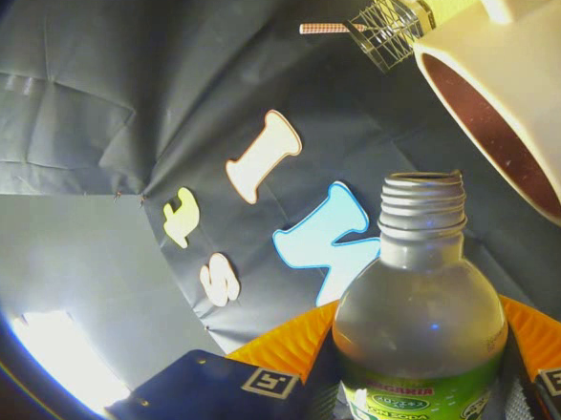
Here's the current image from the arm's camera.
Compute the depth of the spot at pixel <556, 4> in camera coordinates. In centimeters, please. 3.3 cm
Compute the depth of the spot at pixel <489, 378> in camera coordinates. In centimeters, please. 8.3 cm
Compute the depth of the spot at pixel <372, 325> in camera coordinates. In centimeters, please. 9.5 cm
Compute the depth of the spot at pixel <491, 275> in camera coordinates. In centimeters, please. 51.3 cm
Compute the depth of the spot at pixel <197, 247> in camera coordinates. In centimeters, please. 118.7 cm
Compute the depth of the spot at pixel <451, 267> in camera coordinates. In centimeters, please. 9.1 cm
